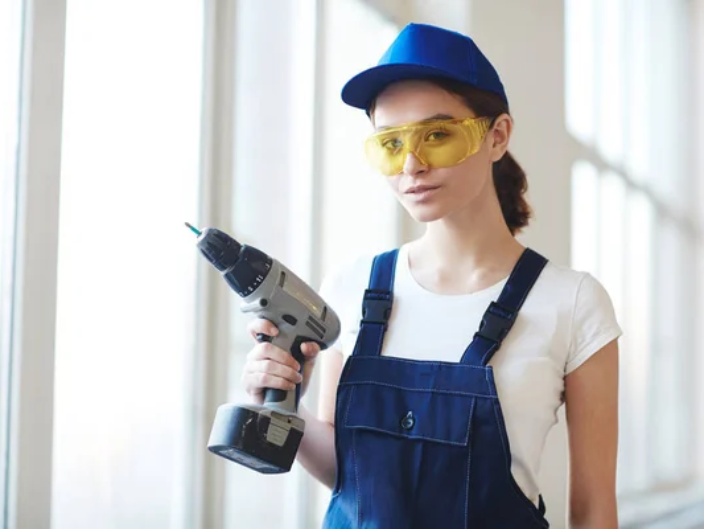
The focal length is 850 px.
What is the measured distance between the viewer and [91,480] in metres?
1.72

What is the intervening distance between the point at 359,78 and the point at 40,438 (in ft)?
2.92

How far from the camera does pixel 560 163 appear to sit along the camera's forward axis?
307cm

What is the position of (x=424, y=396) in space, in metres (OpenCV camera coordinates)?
(0.12, 0.21, 1.36)

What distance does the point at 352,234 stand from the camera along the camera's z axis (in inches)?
97.3

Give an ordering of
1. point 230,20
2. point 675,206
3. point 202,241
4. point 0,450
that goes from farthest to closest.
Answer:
point 675,206
point 230,20
point 0,450
point 202,241

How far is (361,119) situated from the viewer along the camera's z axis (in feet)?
8.01

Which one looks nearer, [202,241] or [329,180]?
[202,241]

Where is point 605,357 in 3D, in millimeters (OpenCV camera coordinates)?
(409, 150, 1365)

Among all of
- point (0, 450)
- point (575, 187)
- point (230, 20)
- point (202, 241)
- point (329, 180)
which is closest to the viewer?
point (202, 241)

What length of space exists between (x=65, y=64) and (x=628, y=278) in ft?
9.83

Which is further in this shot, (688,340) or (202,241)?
(688,340)

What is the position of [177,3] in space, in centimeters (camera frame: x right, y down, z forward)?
(-40, -60, 195)

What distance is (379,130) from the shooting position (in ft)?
4.60

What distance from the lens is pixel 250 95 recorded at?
2.09 metres

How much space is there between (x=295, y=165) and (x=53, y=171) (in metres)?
0.80

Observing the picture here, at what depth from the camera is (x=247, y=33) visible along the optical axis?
2093mm

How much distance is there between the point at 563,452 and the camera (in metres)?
2.87

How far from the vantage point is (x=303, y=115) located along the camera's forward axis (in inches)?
90.9

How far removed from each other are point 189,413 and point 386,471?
75 centimetres

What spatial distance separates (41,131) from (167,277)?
461 millimetres

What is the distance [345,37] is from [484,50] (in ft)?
1.57

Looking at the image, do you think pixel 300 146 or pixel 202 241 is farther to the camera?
pixel 300 146
